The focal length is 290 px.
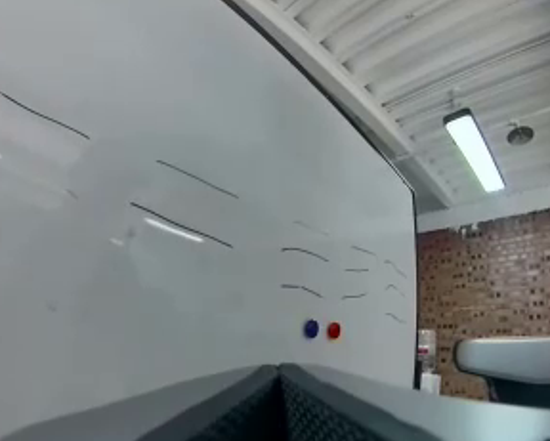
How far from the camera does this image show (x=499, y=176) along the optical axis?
2188 millimetres

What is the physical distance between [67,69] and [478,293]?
12.048 feet

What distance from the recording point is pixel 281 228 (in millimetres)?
442

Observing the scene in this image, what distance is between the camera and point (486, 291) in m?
2.724

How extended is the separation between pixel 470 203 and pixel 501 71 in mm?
1910

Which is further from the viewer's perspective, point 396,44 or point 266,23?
point 396,44

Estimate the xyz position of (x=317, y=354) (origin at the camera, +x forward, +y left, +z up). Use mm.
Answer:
(456, -72, -225)

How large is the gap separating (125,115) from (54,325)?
8.74 inches

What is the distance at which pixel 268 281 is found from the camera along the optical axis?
0.403 m

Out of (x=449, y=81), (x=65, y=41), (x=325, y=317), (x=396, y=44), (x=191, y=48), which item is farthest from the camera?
(x=449, y=81)

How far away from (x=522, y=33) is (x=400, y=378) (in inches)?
85.78

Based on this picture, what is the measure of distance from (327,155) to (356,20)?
5.123 feet

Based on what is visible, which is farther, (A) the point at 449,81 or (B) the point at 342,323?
(A) the point at 449,81

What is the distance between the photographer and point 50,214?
0.723 feet

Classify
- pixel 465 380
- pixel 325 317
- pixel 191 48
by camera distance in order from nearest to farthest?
1. pixel 191 48
2. pixel 325 317
3. pixel 465 380

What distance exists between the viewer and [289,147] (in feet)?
1.608

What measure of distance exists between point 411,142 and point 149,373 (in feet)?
9.532

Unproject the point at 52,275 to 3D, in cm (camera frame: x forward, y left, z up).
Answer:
(21.4, 19.4, -4.9)

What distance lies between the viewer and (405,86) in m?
2.010

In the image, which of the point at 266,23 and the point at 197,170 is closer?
the point at 197,170

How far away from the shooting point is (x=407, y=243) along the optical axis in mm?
868

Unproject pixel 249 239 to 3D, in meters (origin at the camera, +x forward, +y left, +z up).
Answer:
(0.390, 0.035, -0.026)

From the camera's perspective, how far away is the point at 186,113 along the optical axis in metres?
0.344
